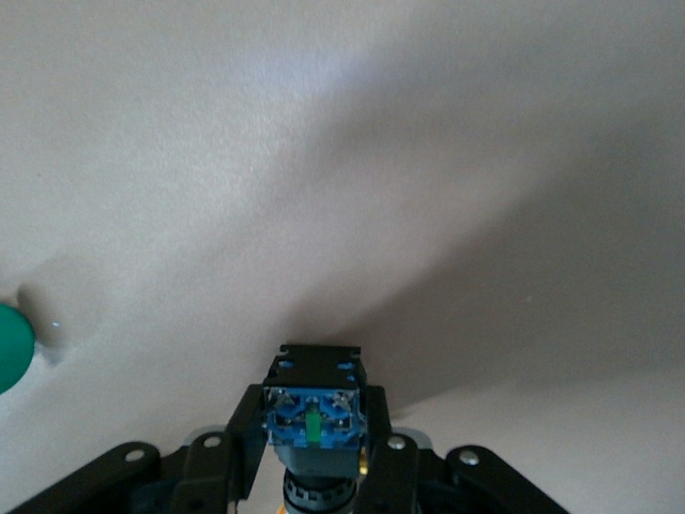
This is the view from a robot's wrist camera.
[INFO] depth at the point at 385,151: 5.7 inches
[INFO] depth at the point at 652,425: 6.5 inches
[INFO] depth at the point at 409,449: 4.5 inches
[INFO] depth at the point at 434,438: 7.0 inches
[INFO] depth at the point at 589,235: 5.7 inches
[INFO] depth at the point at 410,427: 7.0 inches
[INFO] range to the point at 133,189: 6.3 inches
